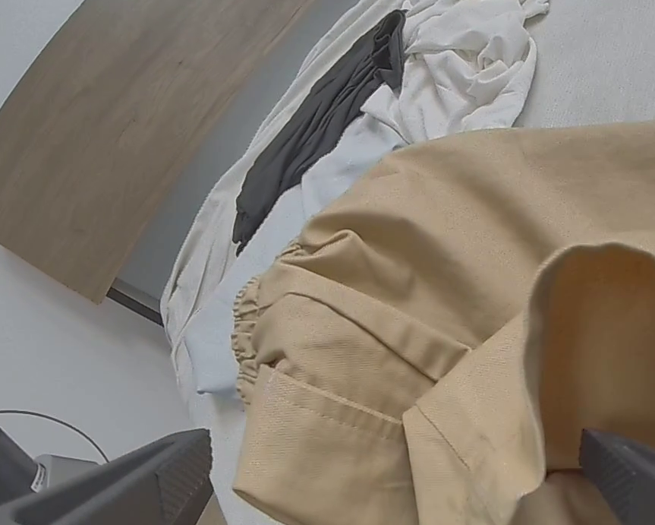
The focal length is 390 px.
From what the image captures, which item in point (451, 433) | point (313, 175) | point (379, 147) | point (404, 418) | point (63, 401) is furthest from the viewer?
point (63, 401)

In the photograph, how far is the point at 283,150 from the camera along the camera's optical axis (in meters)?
0.46

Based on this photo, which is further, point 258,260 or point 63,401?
point 63,401

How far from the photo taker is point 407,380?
0.454ft

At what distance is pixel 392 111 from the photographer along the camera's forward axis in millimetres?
334

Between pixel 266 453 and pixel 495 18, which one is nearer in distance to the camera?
pixel 266 453

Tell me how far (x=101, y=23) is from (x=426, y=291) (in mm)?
901

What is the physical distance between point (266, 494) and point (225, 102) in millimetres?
842

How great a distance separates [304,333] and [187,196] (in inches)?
31.64

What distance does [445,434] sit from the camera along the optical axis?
0.363 feet

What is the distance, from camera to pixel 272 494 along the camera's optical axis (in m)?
0.11

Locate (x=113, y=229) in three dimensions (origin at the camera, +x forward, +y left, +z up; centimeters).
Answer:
(77.2, 44.3, 6.4)

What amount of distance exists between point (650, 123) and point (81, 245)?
898mm

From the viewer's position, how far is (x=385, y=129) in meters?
0.33

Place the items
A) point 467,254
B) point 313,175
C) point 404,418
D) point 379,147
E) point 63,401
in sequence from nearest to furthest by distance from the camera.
point 404,418 → point 467,254 → point 379,147 → point 313,175 → point 63,401

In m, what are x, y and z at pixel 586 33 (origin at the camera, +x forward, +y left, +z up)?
(0.223, -0.188, 0.171)

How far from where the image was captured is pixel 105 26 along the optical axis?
696 millimetres

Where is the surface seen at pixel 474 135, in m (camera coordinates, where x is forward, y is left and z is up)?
(0.170, -0.068, 0.060)

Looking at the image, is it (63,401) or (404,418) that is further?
(63,401)

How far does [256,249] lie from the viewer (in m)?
0.42

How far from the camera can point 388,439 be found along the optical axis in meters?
0.13

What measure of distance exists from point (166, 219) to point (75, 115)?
291 millimetres

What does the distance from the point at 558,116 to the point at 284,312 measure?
21.2 centimetres
